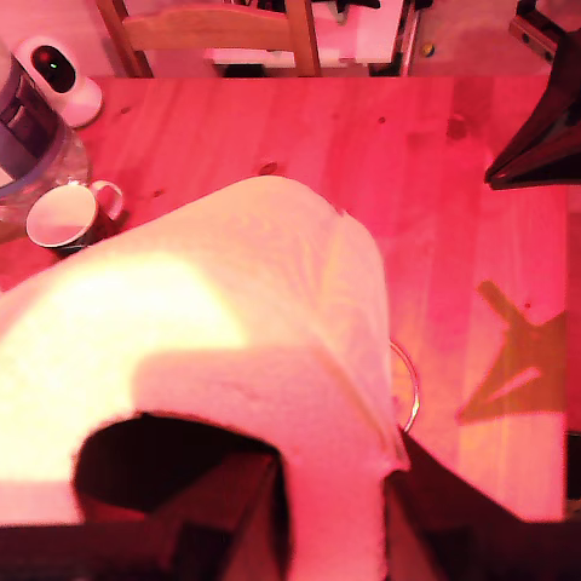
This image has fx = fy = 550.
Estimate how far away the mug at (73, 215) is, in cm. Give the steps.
Real size ≈ 11.7 cm
Opposite edges: (29, 237), (122, 192)
Size in pixels = √((122 − 29)² + (237 − 192)²) = 103 px
Depth = focal length × real size / size in pixels = 550 × 11.7 / 103 = 62.5 cm
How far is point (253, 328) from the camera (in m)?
0.090
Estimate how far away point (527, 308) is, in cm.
54.2
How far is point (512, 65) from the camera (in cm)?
160.0
